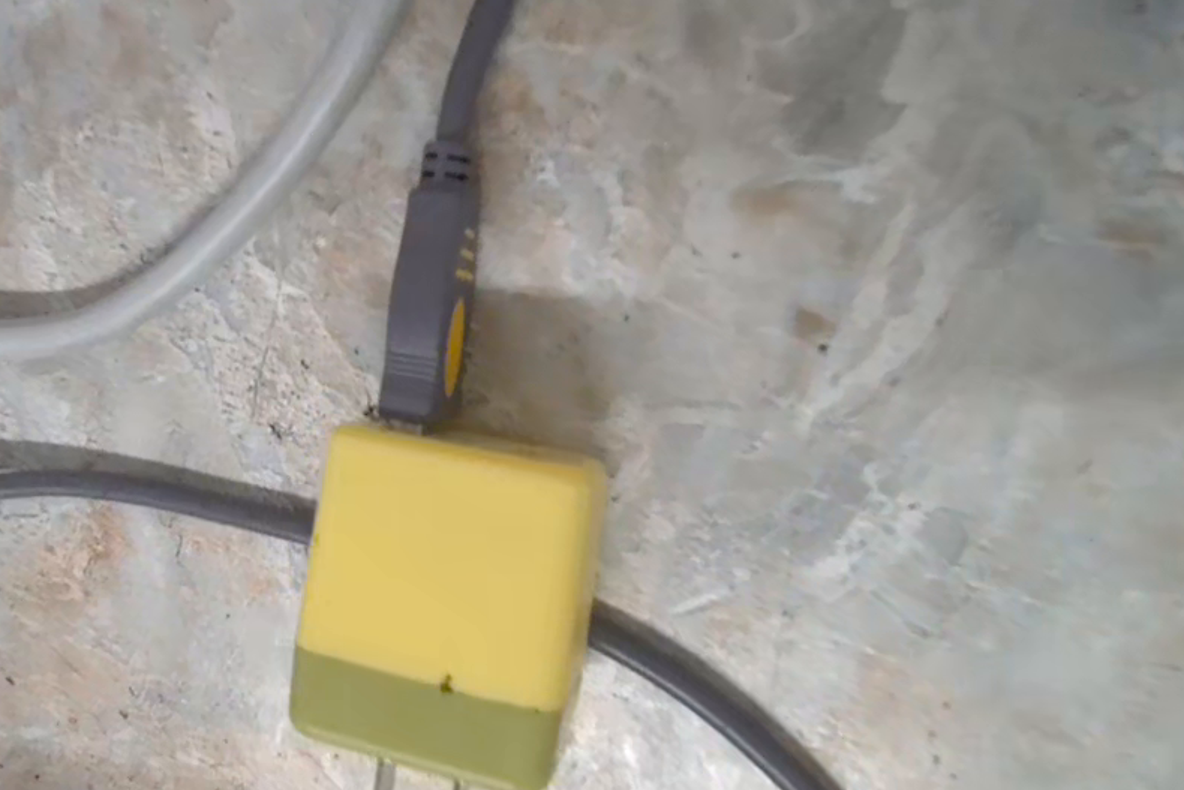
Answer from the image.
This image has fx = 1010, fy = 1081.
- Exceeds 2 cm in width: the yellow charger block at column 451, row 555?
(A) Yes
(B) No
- A
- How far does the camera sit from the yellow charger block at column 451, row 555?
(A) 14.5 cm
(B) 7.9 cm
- A
